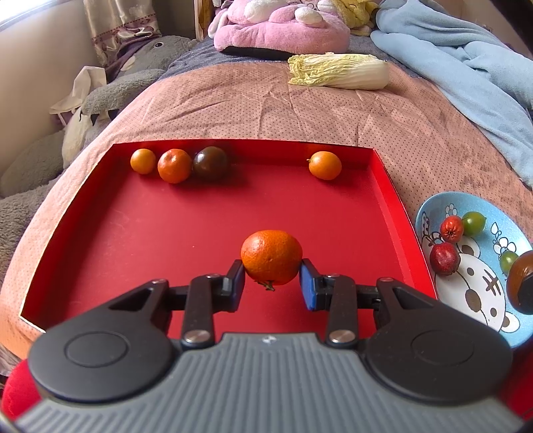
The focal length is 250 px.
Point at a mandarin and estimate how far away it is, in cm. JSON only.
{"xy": [271, 256], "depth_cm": 13.7}
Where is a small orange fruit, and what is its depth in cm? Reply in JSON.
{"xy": [143, 161], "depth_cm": 26.0}
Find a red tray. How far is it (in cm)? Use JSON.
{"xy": [133, 240], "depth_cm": 21.2}
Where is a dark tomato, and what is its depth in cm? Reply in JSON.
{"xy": [211, 163], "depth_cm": 25.2}
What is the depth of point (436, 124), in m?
0.382
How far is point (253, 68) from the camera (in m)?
0.489
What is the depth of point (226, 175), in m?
0.276
